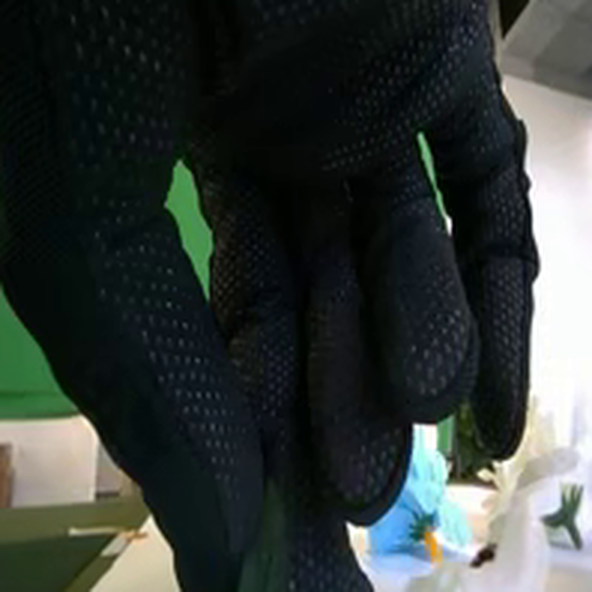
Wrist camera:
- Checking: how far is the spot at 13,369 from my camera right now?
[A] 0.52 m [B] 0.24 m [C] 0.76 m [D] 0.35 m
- [C]
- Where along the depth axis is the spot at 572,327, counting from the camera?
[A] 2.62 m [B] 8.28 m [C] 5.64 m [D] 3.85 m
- [A]
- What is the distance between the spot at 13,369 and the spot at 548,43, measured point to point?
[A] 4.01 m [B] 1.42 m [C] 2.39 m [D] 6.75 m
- [A]
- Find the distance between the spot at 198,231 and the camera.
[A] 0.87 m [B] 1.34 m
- [A]
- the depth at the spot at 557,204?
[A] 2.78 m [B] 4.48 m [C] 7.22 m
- [A]
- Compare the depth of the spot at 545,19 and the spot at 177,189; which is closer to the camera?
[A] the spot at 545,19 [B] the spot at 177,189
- [B]
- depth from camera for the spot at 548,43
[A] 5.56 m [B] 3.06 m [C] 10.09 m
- [B]
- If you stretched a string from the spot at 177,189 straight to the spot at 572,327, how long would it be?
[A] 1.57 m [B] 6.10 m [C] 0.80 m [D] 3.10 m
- [D]
